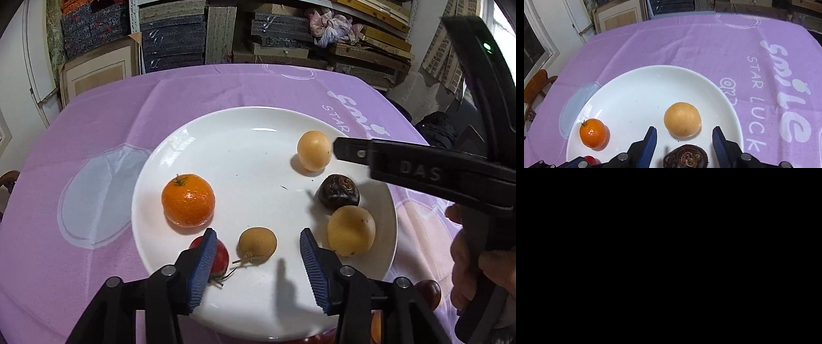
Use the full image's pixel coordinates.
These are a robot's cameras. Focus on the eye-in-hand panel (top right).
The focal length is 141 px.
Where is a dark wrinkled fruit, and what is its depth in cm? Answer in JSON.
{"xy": [685, 159], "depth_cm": 13.5}
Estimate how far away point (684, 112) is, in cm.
16.0
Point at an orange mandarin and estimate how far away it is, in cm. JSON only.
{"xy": [593, 133], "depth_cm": 16.3}
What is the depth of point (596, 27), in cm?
113.6
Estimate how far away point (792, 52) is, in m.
0.250
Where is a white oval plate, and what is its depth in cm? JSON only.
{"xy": [640, 86], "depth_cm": 23.2}
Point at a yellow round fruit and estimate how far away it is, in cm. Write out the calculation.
Pixel: (682, 119)
Edges: (675, 102), (689, 138)
Size in the image = sqrt((689 - 675)^2 + (138 - 102)^2) = 39 px
Real size ≈ 4.6 cm
Depth = focal length * real size / size in the image = 141 * 4.6 / 39 = 16.6 cm
